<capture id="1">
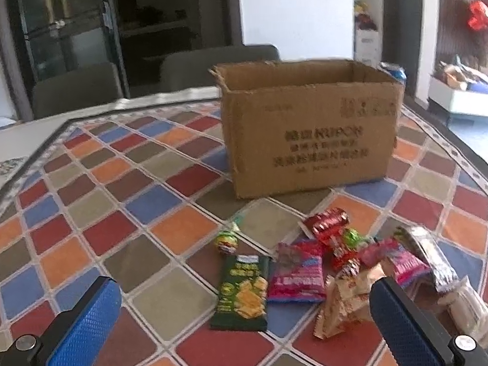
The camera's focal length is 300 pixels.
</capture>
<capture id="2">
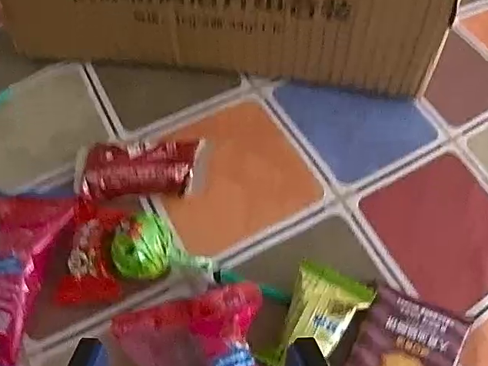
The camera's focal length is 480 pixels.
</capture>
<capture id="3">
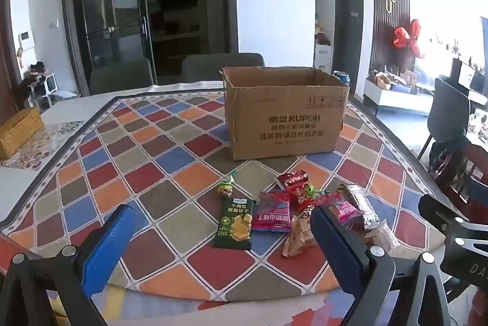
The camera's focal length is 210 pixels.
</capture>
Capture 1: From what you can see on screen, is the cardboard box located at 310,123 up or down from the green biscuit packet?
up
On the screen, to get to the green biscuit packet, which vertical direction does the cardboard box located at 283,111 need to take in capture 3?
down
